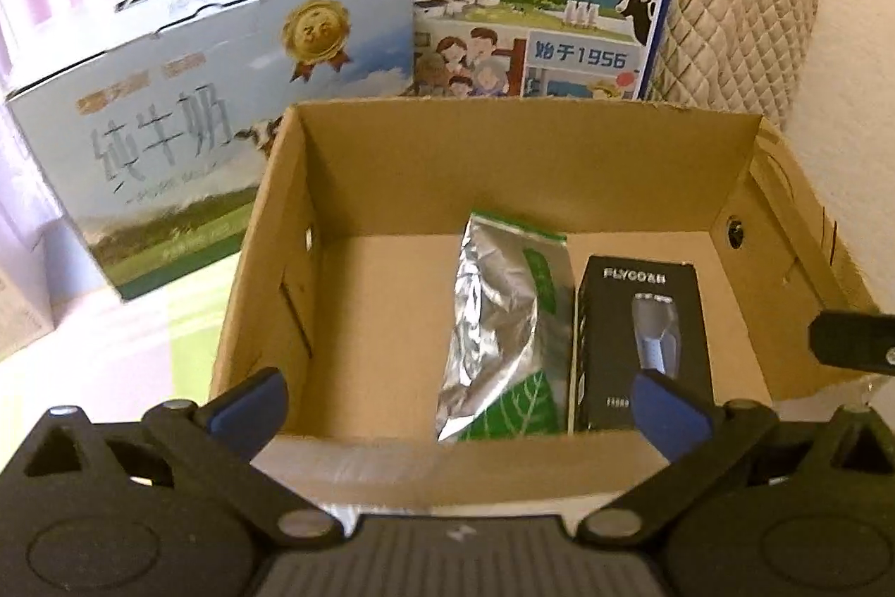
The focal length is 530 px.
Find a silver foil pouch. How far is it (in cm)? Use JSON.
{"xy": [513, 289], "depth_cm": 32.8}
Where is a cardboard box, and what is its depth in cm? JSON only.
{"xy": [145, 108], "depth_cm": 26.5}
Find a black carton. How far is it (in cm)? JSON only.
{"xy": [638, 311], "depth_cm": 31.4}
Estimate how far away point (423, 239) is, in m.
0.40
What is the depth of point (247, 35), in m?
0.28
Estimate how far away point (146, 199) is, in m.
0.31
